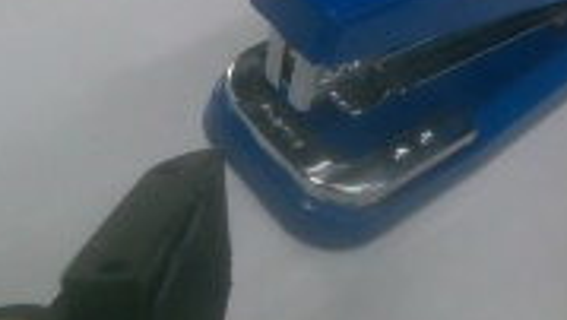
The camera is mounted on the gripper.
What is the depth value of the surface at [508, 220] (inches)? Return JSON.
Answer: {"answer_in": 6.8}
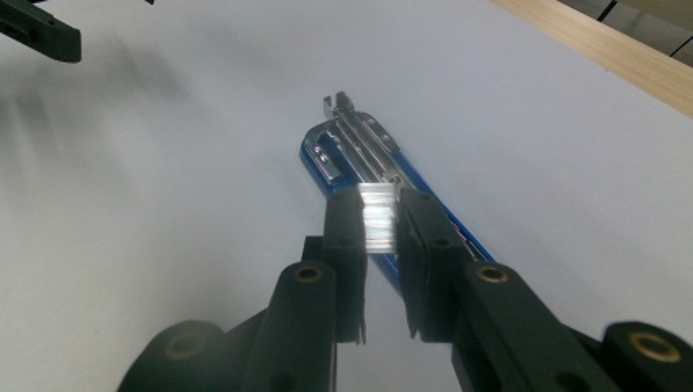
What is the depth value of the surface at [149, 314] (inches)? Return JSON.
Answer: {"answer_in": 7.3}
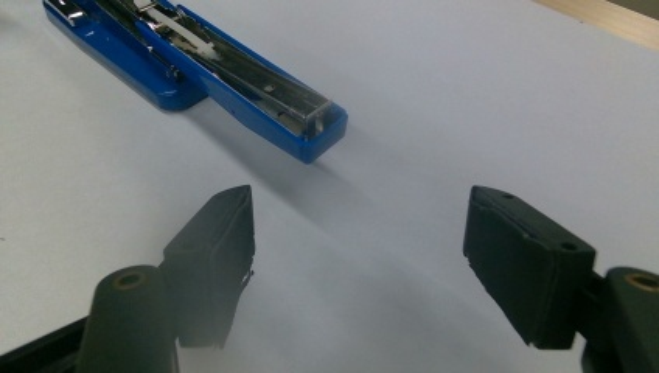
What is the depth value of the surface at [310, 41] (inches)? Return JSON.
Answer: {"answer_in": 8.3}
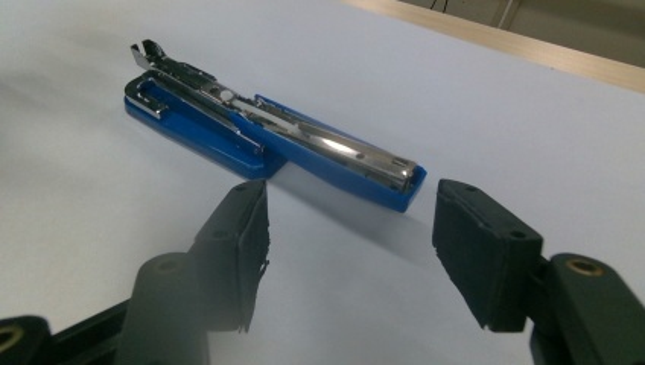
What is the depth value of the stapler located at [266, 137] (inches)? Return JSON.
Answer: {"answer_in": 7.3}
